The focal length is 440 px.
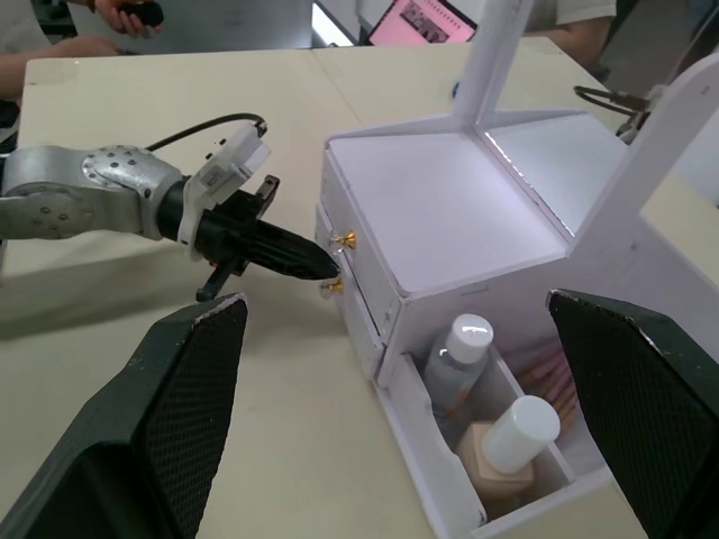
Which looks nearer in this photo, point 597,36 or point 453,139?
point 453,139

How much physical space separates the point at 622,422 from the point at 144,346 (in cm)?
8.1

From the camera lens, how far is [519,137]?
0.361 meters

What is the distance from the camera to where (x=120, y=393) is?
0.061 m

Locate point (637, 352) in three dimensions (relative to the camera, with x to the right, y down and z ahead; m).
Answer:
(0.046, 0.014, 0.072)

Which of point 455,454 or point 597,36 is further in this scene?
point 597,36

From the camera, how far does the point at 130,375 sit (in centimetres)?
6.4

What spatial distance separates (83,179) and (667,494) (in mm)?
354

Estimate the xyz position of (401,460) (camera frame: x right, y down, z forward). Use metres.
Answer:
(0.030, 0.142, 0.321)

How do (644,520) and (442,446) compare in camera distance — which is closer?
(644,520)

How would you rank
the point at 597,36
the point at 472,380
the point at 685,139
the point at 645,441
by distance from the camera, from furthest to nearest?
the point at 597,36 > the point at 472,380 > the point at 685,139 > the point at 645,441

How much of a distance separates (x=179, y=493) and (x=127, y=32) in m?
0.963

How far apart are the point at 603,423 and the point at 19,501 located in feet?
0.298

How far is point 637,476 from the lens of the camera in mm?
71

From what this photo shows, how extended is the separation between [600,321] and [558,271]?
214 millimetres

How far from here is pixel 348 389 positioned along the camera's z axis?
1.157 feet

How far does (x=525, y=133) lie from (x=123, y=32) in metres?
0.793

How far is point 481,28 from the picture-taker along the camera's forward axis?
1.032 feet

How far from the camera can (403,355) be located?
28.9cm

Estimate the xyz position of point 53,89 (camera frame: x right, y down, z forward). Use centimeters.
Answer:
(-40.0, -23.1, 56.7)

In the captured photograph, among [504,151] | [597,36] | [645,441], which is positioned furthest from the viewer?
[597,36]

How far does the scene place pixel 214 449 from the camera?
78mm

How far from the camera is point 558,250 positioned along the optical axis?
29.2cm
